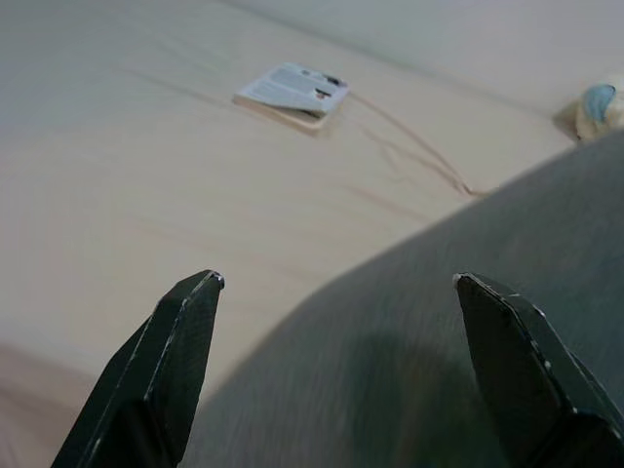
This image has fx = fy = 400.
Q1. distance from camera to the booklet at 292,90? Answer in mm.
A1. 674 millimeters

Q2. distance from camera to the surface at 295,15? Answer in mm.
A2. 897 millimeters

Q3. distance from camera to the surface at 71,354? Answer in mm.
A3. 303 millimeters

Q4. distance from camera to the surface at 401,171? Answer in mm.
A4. 596 millimeters

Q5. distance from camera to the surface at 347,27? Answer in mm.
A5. 887 millimeters

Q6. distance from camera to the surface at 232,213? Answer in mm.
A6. 434 millimeters

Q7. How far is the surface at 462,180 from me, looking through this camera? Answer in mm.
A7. 635 millimeters

